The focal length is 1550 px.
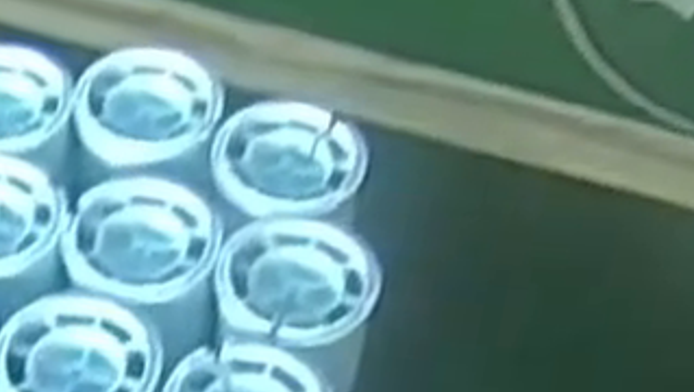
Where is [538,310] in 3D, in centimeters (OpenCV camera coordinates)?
(7.4, 4.5, 61.2)

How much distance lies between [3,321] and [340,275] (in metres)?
0.117

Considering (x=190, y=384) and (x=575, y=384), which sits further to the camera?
(x=575, y=384)

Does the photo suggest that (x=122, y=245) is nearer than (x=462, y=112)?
Yes

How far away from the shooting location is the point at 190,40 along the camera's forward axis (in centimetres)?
67.5

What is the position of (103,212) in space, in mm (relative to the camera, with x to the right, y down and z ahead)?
(-87, 6, 549)

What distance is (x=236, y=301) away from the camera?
53.0 cm

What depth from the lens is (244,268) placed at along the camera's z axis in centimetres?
53.8

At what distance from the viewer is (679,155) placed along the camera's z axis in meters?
0.652

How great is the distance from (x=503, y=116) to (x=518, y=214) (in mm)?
55

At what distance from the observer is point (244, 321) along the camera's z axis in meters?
0.526

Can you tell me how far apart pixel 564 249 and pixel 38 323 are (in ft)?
0.722

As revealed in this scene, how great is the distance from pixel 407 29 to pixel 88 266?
1.285 feet

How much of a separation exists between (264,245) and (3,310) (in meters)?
0.094

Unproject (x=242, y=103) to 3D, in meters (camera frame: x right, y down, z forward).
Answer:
(-0.040, -0.035, 0.589)

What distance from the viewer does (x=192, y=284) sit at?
1.742 feet

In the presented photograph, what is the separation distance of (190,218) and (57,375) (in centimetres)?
7.7

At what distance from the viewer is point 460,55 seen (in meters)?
0.873

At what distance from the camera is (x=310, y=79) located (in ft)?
2.180

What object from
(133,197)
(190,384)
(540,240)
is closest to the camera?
(190,384)

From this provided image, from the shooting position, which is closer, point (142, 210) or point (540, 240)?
point (142, 210)

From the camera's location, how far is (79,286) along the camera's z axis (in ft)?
1.723

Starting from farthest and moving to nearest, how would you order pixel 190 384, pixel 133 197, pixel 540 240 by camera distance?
pixel 540 240, pixel 133 197, pixel 190 384
